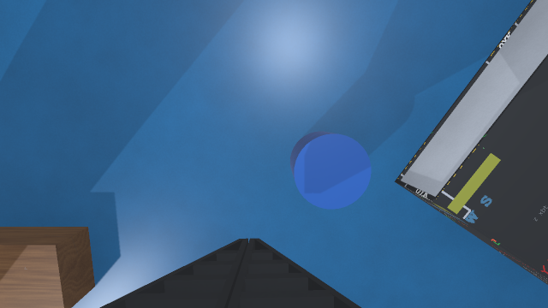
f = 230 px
1. Is the gripper more to the left than the cap is? Answer yes or no.
yes
2. Is the block left or right of the gripper, and by how much? Measure in cm.
11.5 to the left
3. Would the gripper still be short of the block after advancing 2 cm in the direction it points? Answer yes or no.
yes
4. For the block, give the up-or-down offset from the gripper's boresight in the wrist image. Measure in cm.
2.6 down
5. How much further along its pointing direction must the tool tip go to reach the level of the cap? Measure in cm. Digits only.
2.4
